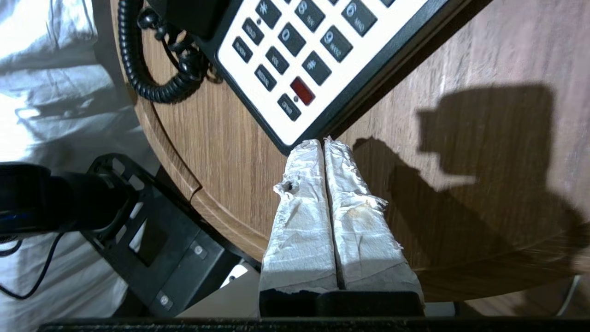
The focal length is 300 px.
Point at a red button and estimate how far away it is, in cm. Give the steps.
Pixel: (300, 88)
Endpoints: (293, 81), (310, 101)
Span in the image = √((310 - 293)² + (101 - 81)²) = 26 px
True span ≈ 1.4 cm
Distance = focal length · true span / span in the image = 300 · 1.4 / 26 = 16.2 cm
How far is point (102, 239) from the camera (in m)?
0.463
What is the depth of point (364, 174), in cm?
19.0
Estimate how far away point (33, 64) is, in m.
0.368
